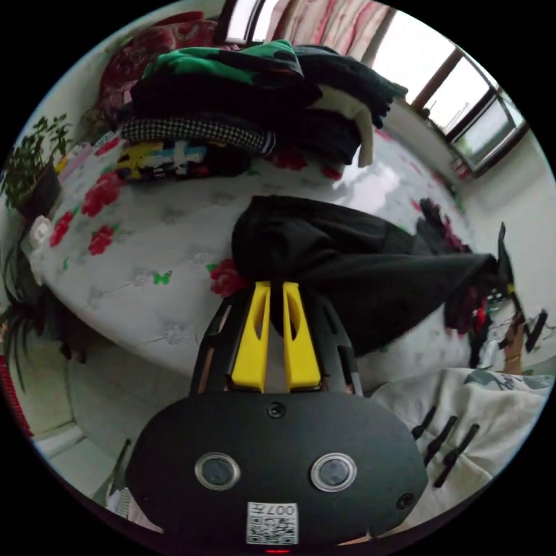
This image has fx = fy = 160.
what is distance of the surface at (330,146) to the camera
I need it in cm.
45 cm
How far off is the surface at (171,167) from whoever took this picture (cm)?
32 cm
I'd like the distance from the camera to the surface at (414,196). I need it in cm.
70 cm
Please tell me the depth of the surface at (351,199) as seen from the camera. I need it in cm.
51 cm
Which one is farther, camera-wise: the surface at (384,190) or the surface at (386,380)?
The surface at (384,190)
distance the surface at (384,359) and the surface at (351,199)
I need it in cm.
52 cm
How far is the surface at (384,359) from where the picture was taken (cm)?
34 cm
